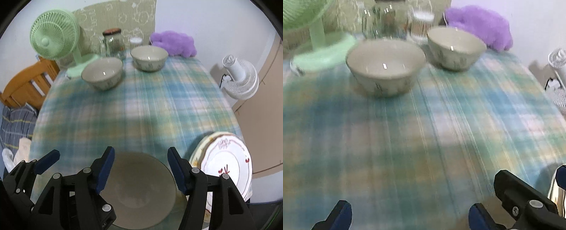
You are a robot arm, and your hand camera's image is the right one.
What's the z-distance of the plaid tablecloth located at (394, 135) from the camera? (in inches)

About 10.5 inches

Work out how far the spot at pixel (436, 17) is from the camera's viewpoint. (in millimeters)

About 521 millimeters

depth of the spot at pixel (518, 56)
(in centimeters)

About 70.0 centimeters

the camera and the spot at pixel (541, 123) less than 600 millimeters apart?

Yes

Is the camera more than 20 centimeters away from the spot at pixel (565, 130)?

Yes

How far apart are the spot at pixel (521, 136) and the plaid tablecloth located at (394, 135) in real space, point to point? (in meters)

About 0.224 meters

